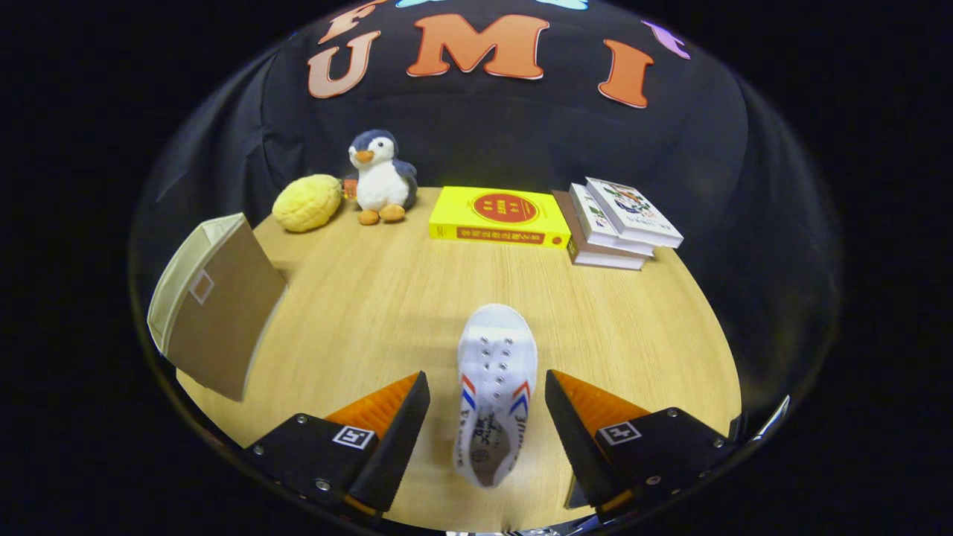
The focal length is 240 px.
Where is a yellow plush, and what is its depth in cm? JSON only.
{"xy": [307, 202], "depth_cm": 38.4}
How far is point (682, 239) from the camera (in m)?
0.347
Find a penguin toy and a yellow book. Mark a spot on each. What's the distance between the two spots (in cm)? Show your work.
Penguin toy: at (381, 179), depth ≈ 41.4 cm
Yellow book: at (500, 216), depth ≈ 43.1 cm
Offset in the image plane ≈ 25.0 cm
Depth offset = 43.1 - 41.4 = 1.7 cm
Total distance = sqrt(offset in the image plane^2 + depth offset^2) = sqrt(25.0^2 + 1.7^2) = 25.1 cm
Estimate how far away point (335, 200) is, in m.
0.446
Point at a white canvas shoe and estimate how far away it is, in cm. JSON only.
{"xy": [493, 387], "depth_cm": 20.6}
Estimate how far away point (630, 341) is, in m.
0.297
